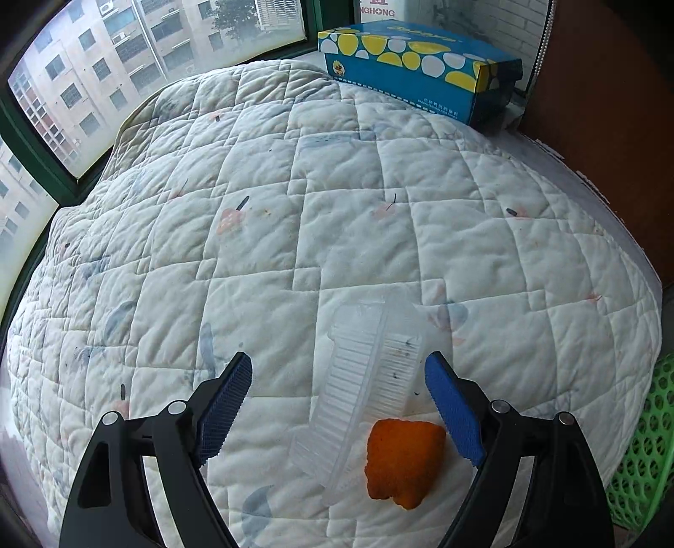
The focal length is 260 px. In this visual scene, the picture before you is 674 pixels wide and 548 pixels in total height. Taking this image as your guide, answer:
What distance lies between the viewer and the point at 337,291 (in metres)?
0.152

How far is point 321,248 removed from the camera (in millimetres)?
165

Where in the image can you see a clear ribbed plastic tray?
[367,388]

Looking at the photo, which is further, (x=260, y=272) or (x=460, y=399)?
(x=260, y=272)

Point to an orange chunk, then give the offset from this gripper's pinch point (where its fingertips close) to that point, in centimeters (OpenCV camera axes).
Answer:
(402, 462), offset (3.0, 4.4, -3.6)

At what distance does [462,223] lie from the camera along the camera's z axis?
0.163 meters

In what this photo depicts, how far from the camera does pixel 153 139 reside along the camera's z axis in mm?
258

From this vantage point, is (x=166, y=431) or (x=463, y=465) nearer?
(x=166, y=431)

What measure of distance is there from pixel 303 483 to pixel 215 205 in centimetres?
21.0

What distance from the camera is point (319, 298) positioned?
0.152m

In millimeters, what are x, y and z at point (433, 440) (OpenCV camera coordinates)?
(45, 71, 100)

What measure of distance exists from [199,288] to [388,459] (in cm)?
15.6

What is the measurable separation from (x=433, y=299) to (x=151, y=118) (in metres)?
0.444

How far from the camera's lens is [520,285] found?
141mm

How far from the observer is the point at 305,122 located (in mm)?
225

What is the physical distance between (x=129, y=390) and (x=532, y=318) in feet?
0.947

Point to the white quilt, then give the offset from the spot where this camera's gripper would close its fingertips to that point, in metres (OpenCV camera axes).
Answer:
[261,236], offset (-0.052, -0.070, 0.043)

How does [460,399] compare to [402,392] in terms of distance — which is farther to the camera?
[402,392]

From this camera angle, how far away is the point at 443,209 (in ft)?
0.553

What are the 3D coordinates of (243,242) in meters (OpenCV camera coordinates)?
(-0.066, -0.032, 0.173)
